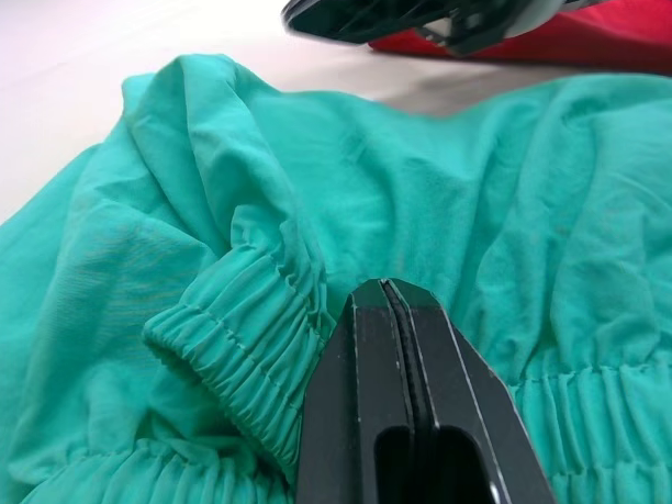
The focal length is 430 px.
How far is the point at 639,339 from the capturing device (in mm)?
78

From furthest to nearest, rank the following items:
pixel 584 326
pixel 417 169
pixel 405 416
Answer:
pixel 417 169
pixel 584 326
pixel 405 416

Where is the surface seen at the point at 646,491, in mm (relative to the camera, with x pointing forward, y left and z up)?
(63, -46, -35)

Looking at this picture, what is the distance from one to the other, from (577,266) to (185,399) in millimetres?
82

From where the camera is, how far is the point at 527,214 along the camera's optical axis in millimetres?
105

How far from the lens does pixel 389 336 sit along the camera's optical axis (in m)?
0.067

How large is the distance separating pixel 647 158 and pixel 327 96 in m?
0.096

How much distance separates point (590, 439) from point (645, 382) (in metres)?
0.014

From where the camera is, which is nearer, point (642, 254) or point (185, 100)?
point (642, 254)

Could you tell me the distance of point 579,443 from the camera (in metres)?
0.070

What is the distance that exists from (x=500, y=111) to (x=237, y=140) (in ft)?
0.275

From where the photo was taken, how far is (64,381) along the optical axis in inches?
3.27

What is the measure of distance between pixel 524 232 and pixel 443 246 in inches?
0.75

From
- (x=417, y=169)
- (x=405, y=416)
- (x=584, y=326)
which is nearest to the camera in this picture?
(x=405, y=416)

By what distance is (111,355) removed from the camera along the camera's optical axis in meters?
0.086

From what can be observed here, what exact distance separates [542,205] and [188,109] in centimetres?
9.5

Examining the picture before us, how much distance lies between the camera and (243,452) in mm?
74

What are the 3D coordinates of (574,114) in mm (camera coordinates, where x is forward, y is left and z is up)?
(127, -71, 41)

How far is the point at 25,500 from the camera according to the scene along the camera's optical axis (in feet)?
0.229

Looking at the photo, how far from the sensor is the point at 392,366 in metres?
0.063

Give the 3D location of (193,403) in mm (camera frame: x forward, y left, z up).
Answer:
(77, 25, -27)

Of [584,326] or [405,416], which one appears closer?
[405,416]

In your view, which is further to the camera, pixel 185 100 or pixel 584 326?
pixel 185 100
